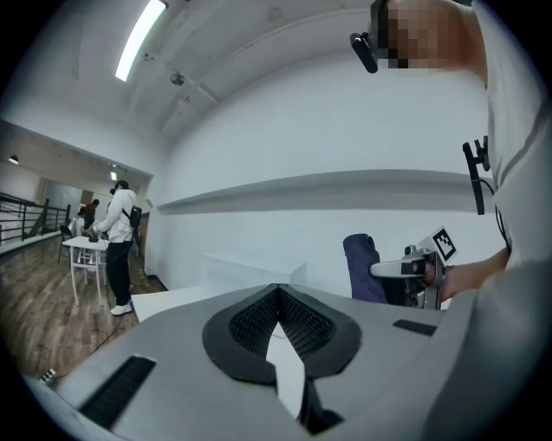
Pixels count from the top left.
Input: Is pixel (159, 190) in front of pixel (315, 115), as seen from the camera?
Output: no
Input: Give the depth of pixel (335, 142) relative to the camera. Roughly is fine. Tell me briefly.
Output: 64 cm, roughly.
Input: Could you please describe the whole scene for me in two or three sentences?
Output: This is a wide fisheye view of a bright indoor space with white walls, a strip light on the ceiling and a wood-look floor. A person in a white top, dark trousers and a cap stands by a white table on the left, with others farther back. On the right, someone's arm reaches in with a hand-held gripper next to a dark blue, soft-looking item, and black gripper jaws fill the lower middle.
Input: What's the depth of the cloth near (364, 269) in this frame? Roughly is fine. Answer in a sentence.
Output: The camera is 19 cm from the cloth near (364, 269).
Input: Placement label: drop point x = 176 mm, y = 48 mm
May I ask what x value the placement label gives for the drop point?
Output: It gives 176 mm.
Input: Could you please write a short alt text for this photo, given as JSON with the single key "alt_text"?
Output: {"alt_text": "Fisheye view past a gripper's black jaws into a bright white room, with a person standing at a white table on the left and a hand-held gripper beside a dark blue item on the right."}
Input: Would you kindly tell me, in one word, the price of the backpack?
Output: Unknown
